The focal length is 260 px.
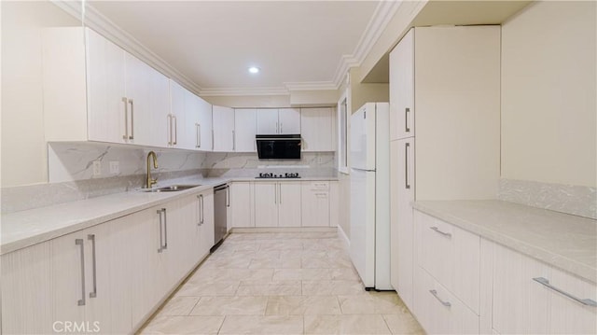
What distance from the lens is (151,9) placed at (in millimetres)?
2141

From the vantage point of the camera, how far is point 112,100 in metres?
1.89

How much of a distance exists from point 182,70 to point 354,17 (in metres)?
2.42

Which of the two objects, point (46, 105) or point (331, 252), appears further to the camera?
point (331, 252)

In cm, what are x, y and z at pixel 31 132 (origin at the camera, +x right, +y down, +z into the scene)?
(-167, -22, 166)

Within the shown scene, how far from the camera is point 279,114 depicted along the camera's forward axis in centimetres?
468

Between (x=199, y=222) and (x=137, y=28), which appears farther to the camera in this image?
(x=199, y=222)

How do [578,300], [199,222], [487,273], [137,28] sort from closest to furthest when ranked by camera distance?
[578,300], [487,273], [137,28], [199,222]

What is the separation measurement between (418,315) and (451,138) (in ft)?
3.99

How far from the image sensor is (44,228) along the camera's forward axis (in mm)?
1178

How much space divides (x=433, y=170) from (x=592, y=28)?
1016mm

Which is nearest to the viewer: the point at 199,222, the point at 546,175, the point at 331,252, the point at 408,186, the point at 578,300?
the point at 578,300

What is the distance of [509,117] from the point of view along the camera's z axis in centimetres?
175

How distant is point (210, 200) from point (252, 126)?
5.96 ft

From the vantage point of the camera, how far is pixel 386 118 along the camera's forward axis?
226 centimetres

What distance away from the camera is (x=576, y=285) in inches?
30.4

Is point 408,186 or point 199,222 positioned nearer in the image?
point 408,186

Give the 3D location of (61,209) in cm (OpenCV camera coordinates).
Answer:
(-146, 26, 163)

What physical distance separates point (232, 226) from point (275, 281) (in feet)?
6.32

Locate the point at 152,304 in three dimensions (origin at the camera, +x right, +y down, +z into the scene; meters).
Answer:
(-1.09, 1.02, 1.97)

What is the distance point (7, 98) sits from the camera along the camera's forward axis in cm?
155

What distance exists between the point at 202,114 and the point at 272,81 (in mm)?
1173

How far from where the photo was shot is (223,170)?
497 centimetres
